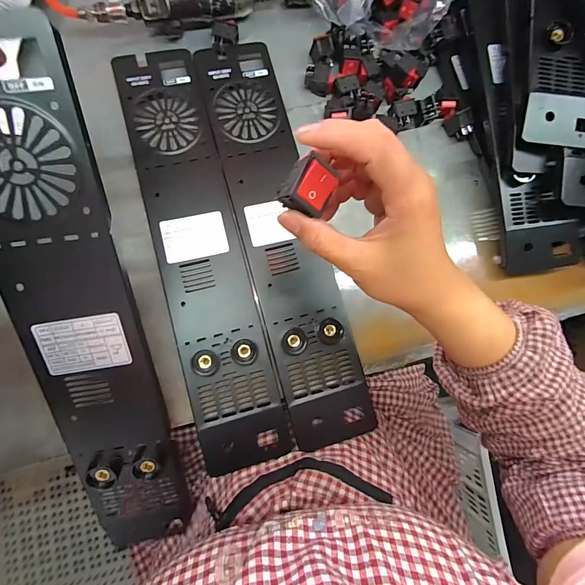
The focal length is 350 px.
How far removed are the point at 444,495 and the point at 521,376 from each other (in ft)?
0.899

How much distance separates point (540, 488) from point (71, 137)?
0.436 m

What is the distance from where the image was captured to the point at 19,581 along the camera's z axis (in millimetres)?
975

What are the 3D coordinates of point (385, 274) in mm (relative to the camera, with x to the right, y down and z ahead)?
(59, -12, 222)

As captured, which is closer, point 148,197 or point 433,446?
point 148,197

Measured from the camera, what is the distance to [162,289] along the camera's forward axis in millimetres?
396

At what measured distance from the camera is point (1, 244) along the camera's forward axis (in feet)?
0.882

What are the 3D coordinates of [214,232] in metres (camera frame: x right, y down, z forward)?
(-0.092, -0.071, 0.412)

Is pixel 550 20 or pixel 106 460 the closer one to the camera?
pixel 106 460

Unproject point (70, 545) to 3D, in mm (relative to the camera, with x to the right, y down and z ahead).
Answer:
(-649, 741, 1024)

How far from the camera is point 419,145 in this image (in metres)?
0.481

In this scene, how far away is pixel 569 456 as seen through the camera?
26.8cm

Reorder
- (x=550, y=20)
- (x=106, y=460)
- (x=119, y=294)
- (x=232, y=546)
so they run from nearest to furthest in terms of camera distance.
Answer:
1. (x=232, y=546)
2. (x=119, y=294)
3. (x=106, y=460)
4. (x=550, y=20)

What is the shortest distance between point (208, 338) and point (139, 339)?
0.090 meters

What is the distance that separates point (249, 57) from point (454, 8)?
28.0 centimetres

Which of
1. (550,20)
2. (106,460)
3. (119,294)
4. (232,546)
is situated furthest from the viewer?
(550,20)

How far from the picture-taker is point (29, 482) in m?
1.040

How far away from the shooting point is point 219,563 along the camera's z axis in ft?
0.826

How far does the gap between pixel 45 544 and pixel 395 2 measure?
4.929ft

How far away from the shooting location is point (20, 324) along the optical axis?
0.290m

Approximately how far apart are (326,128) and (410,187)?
55mm

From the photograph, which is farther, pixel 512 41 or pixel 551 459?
pixel 512 41

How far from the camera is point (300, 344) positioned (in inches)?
15.65
